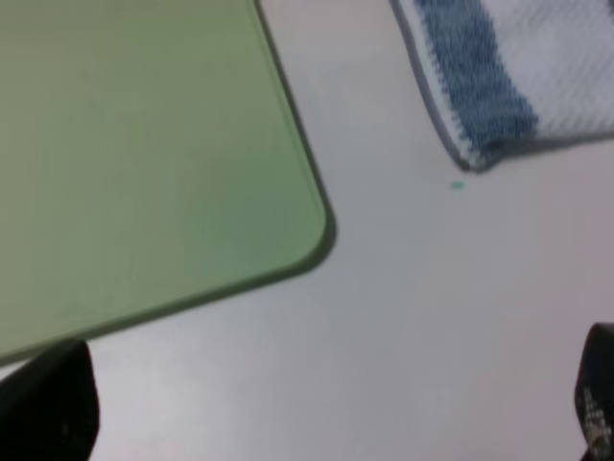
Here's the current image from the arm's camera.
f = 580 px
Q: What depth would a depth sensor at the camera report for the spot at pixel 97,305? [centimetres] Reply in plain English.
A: Depth: 37.6 cm.
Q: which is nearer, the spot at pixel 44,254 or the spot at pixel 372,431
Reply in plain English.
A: The closer one is the spot at pixel 372,431.
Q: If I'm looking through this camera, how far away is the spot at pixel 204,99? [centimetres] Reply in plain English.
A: The depth is 43.2 cm.
